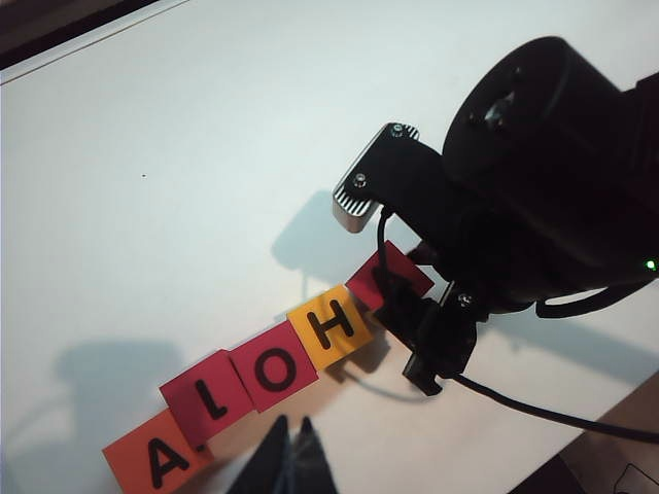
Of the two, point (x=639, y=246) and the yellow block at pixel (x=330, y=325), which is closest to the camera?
point (x=639, y=246)
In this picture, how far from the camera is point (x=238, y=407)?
approx. 342 mm
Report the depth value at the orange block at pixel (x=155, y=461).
approx. 328 mm
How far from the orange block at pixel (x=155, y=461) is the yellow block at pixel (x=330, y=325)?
approx. 154 mm
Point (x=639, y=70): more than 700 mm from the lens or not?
no
